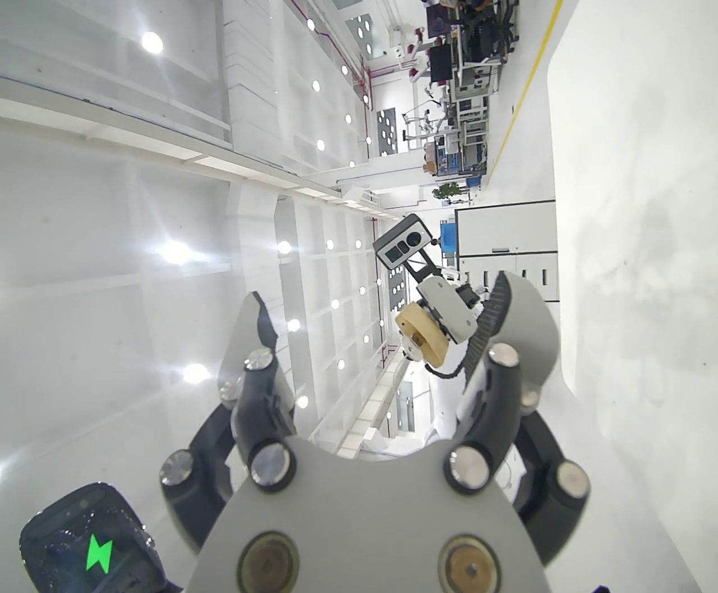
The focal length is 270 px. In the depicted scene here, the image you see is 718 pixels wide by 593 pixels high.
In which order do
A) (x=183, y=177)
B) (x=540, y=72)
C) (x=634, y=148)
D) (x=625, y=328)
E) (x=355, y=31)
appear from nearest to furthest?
(x=634, y=148) < (x=625, y=328) < (x=540, y=72) < (x=183, y=177) < (x=355, y=31)

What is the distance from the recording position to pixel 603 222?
0.339m

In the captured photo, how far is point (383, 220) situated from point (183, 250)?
4.980 metres

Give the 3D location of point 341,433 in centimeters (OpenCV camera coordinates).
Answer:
(-45.3, 331.6, 577.7)

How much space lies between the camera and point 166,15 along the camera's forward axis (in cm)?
267.2

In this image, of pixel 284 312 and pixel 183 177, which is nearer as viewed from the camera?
pixel 183 177

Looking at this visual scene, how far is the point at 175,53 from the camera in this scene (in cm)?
282.6

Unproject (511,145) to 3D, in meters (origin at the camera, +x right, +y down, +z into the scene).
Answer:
(2.076, -1.911, 3.695)

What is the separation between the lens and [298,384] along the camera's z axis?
15.670ft

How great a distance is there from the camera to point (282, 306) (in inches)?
175.40

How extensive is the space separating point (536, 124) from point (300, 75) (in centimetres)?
403.4

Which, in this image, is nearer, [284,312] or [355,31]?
[284,312]

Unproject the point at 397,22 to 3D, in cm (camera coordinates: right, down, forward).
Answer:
(76.0, -569.4, 561.1)

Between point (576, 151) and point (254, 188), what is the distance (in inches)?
156.78

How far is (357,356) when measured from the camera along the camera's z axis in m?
6.566

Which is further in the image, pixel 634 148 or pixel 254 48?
pixel 254 48

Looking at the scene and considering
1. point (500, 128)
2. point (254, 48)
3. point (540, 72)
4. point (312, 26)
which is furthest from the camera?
point (312, 26)

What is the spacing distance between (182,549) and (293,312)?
3374 mm

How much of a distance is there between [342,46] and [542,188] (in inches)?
235.45

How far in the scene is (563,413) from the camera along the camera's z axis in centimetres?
219.9

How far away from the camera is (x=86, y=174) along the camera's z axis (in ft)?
7.284

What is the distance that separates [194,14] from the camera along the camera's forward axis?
2990mm

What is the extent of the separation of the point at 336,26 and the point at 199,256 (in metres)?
6.017
